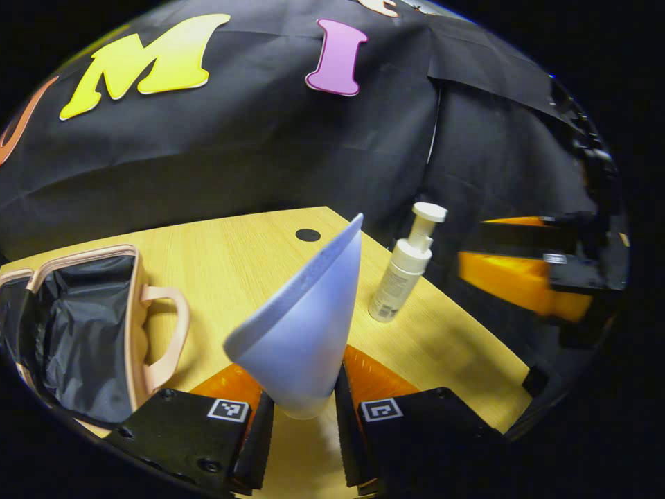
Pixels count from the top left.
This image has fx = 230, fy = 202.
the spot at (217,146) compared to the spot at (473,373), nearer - the spot at (473,373)
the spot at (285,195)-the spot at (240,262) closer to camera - the spot at (240,262)
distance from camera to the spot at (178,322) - 16.7 centimeters
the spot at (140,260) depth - 21.1 centimeters
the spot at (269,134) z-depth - 37.6 centimeters
